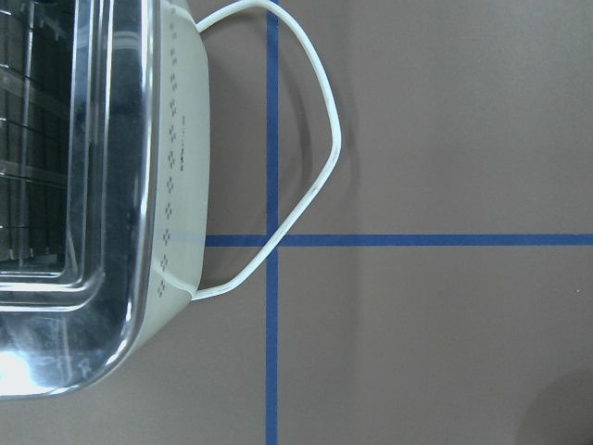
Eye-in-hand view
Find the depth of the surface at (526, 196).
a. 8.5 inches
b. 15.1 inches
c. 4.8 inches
b
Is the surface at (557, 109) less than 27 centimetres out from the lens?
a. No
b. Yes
a
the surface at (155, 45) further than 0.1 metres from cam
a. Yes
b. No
a
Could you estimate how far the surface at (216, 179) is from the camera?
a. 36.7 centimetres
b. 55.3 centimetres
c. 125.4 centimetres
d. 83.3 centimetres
a
